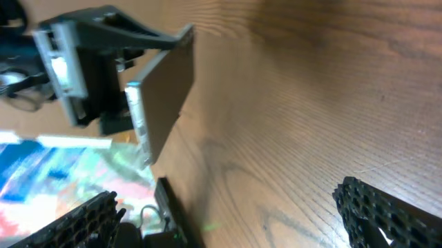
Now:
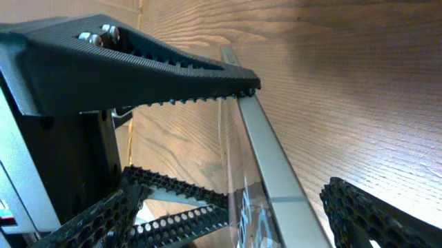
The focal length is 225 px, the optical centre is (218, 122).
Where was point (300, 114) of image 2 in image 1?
[276, 109]
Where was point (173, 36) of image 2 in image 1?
[193, 20]
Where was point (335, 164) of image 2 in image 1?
[293, 153]
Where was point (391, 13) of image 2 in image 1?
[352, 41]
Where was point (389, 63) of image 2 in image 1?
[343, 80]
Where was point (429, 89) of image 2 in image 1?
[362, 106]
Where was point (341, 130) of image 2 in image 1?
[302, 127]
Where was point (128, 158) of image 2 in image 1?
hidden
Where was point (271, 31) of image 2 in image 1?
[269, 34]
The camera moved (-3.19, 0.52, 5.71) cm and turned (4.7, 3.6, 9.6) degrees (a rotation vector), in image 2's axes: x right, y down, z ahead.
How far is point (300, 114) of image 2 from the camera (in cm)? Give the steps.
Match in image 1: (276, 109)
Lens distortion: small
Without the rotation = (276, 109) rotated by (-4.7, -3.6, -9.6) degrees = (260, 119)
Parallax in x = 260 - 300 = -40 px
Pixels from centre = 260 - 218 = 42 px
Depth = (focal length * move right - pixels from centre * move ahead) / parallax = (225 * (-3.19) - 42 * 5.71) / (-40) = (-717.75 - 239.82) / (-40) = -957.57 / (-40) = 23.9 cm
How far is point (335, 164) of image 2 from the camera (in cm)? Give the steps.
Match in image 1: (293, 153)
Lens distortion: small
Without the rotation = (293, 153) rotated by (-4.7, -3.6, -9.6) degrees = (284, 159)
Parallax in x = 284 - 335 = -51 px
Pixels from centre = 284 - 218 = 66 px
Depth = (focal length * move right - pixels from centre * move ahead) / parallax = (225 * (-3.19) - 66 * 5.71) / (-51) = (-717.75 - 376.86) / (-51) = -1094.61 / (-51) = 21.5 cm
